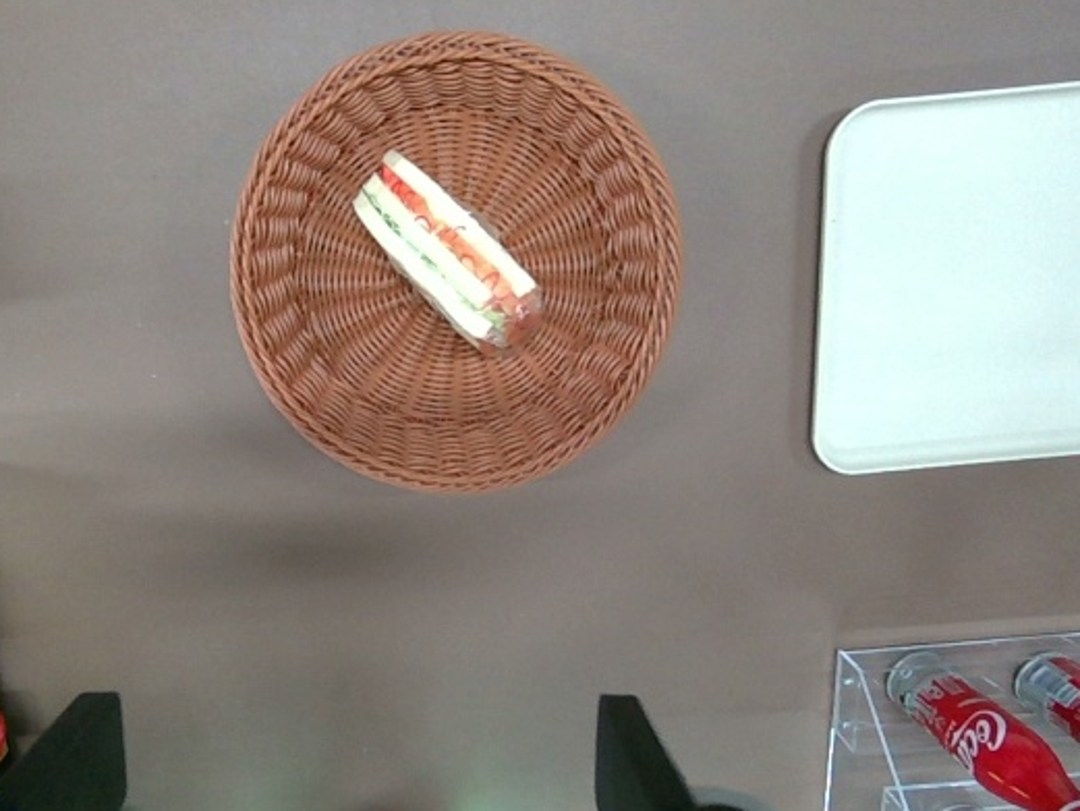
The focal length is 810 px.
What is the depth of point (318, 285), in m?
0.562
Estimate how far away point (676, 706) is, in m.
0.678
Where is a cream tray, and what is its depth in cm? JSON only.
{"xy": [960, 274], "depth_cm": 57.6}
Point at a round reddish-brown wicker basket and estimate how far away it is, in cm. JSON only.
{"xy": [320, 355], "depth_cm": 57.5}
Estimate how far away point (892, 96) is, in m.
0.543
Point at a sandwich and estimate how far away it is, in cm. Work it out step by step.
Pixel: (446, 252)
Edge pixels: (411, 284), (477, 221)
Size in the image = √((477 − 411)² + (284 − 221)²) = 91 px
Physical size ≈ 5.3 cm
Distance from the camera = focal length × physical size ÷ size in the image = 810 × 5.3 ÷ 91 = 47.2 cm
